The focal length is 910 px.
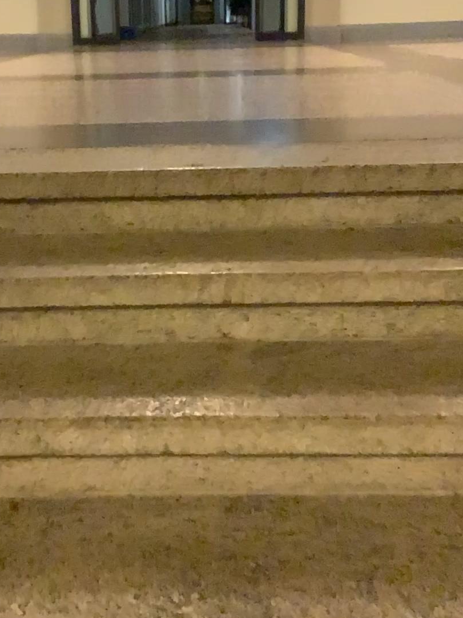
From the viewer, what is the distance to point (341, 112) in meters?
3.05

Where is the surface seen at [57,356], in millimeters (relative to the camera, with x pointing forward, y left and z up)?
(1794, 341, -94)

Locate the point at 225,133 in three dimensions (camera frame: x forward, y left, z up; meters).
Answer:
(2.45, 0.02, 0.47)

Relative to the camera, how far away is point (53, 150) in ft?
7.25

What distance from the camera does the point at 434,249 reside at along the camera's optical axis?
1979 mm

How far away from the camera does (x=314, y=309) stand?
1848 mm

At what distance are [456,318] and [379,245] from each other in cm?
25

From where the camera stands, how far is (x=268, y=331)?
1834 millimetres

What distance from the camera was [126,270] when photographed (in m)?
1.82

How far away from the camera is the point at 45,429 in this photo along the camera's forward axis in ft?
5.07

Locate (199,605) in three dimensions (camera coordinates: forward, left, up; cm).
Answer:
(130, 5, -40)

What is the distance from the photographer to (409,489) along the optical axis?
1.59m

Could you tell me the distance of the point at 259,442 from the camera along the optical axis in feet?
5.11

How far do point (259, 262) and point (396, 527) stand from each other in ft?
1.94

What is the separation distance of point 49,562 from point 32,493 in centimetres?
20
